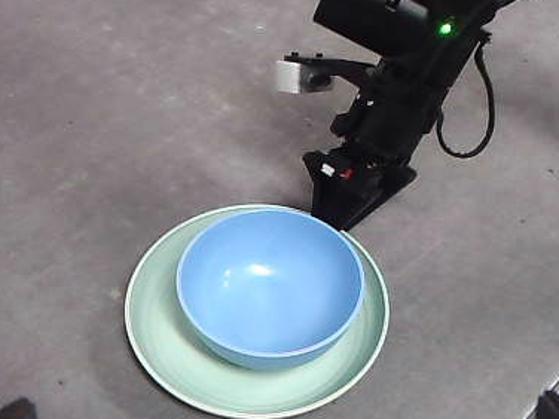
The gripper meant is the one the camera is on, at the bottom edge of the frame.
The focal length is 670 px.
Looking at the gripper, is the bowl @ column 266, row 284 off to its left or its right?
Left
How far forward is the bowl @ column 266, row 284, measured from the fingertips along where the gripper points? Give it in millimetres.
About 398mm
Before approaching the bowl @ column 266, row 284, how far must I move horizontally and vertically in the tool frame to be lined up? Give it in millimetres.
Left 19mm; down 146mm
